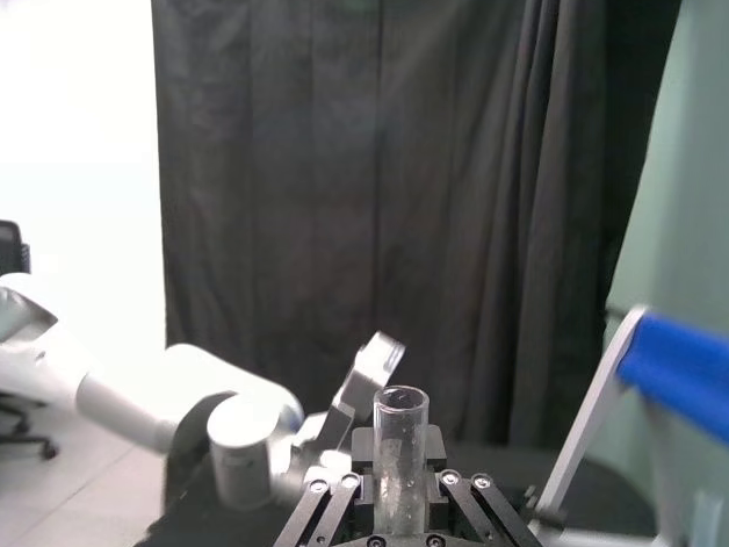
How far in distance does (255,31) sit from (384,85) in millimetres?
411

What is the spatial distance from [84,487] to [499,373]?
159.4cm

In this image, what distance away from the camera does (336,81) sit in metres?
1.22

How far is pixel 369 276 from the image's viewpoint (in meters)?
1.24

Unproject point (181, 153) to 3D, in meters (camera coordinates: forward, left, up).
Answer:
(1.375, 0.547, 0.358)

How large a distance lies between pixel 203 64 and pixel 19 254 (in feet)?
4.19

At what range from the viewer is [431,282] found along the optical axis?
1.19 metres

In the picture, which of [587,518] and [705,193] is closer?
[587,518]

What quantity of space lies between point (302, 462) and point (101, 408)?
200 millimetres

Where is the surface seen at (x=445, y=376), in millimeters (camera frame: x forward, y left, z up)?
(1113, -197, -253)

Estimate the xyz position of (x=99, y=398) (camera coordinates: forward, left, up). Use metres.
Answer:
(0.416, 0.243, -0.115)

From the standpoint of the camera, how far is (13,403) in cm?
218.1

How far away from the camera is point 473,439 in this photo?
0.99 meters

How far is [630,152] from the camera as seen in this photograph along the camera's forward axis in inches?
39.54

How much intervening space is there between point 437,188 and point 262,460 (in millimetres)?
919

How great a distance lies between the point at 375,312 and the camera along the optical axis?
1238mm

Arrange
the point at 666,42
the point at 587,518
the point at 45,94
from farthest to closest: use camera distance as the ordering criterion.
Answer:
the point at 45,94, the point at 666,42, the point at 587,518

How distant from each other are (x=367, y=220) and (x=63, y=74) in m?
1.67

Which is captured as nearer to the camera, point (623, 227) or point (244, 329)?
point (623, 227)

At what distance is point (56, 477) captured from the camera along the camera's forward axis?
5.598 ft

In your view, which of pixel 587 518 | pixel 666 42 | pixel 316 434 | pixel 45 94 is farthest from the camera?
pixel 45 94

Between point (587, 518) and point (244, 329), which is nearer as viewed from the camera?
point (587, 518)

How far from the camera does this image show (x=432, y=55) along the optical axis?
3.727ft
